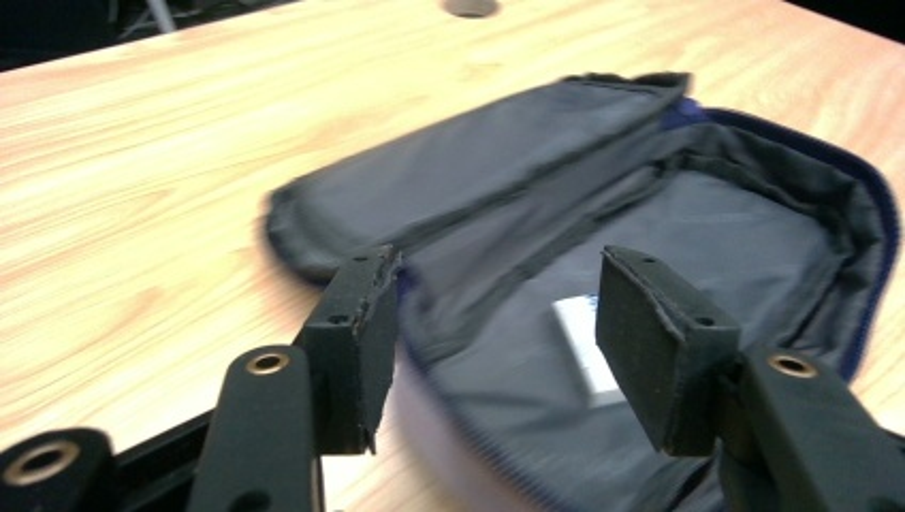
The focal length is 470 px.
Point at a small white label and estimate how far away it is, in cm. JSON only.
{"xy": [577, 308], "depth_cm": 19.6}
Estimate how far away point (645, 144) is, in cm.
22.9
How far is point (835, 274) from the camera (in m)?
0.187
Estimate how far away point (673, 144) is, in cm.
24.2
